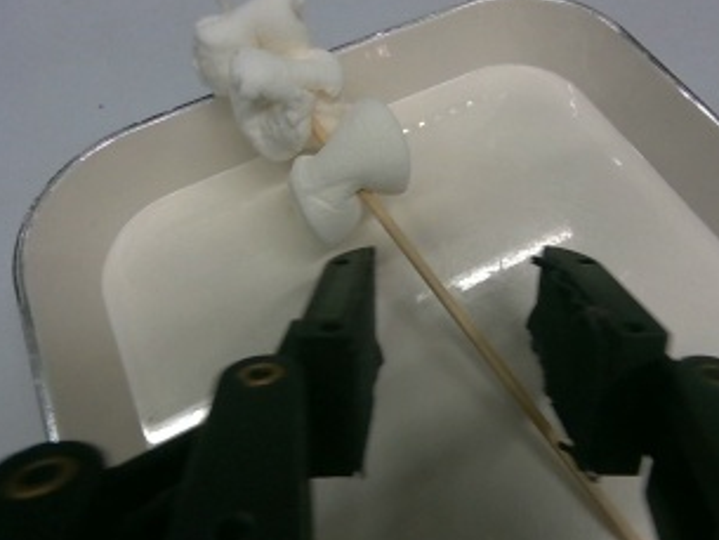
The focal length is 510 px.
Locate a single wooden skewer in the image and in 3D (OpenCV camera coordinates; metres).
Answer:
(465, 333), at (0.023, 0.014, 0.109)

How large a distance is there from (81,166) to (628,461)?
124 millimetres

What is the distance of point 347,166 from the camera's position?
0.344ft

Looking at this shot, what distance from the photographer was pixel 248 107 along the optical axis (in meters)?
0.111

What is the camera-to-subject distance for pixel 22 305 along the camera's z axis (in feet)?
0.348

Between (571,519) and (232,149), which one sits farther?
(232,149)

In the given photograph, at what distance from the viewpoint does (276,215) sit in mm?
131

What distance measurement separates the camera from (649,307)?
0.109 m

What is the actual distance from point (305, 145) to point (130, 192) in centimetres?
4.7

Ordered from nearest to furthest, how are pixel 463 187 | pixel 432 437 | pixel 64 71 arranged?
pixel 432 437, pixel 463 187, pixel 64 71

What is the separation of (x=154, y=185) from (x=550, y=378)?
10.4 centimetres

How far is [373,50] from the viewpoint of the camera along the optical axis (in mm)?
133

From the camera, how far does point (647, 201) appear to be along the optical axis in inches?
4.78

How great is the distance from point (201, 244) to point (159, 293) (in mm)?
15

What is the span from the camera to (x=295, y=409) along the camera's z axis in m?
0.058

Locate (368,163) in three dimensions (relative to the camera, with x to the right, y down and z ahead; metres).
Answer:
(0.002, -0.021, 0.104)

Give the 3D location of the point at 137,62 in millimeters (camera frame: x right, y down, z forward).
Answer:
(-68, -64, 165)

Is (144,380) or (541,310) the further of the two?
(144,380)
